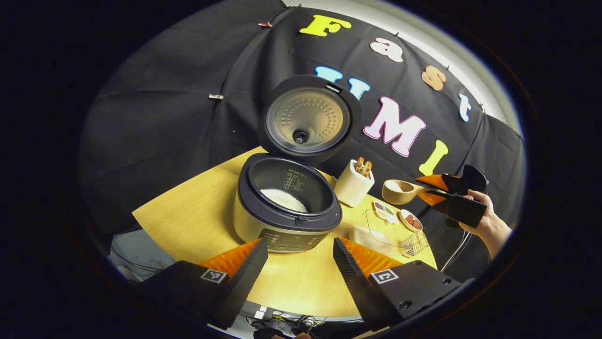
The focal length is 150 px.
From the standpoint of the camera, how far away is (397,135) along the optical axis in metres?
0.73

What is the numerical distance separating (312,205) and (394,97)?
82.1 centimetres

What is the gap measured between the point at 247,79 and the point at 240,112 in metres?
0.25

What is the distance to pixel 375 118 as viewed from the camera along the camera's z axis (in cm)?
71.8

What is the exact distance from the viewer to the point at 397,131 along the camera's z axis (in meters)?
0.72

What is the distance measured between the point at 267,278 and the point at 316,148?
376mm

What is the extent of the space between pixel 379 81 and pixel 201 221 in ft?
3.44

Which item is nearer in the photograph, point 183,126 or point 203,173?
point 203,173

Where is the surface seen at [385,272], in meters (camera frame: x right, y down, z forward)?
(0.055, 0.073, 0.063)

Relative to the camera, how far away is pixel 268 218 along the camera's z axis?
8.46 inches

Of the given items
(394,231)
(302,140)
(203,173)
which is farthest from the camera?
(394,231)

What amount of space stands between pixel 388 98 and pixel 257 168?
825 mm

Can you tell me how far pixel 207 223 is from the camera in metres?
0.28

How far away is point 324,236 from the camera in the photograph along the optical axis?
0.864ft

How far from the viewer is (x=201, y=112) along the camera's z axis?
0.65 meters

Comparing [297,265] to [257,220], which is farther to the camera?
[297,265]

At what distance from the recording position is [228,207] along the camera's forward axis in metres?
0.36

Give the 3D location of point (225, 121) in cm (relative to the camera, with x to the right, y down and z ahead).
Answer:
(-45.4, -35.0, 79.3)

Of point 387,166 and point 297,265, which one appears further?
point 387,166

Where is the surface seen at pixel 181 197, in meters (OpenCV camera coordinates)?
(-0.313, 0.077, 0.298)

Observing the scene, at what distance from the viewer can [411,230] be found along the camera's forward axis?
0.61 m

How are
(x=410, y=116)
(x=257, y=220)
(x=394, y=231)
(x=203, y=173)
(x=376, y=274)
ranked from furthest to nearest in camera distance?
(x=410, y=116)
(x=394, y=231)
(x=203, y=173)
(x=257, y=220)
(x=376, y=274)

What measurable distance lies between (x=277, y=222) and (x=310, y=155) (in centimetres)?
24.4
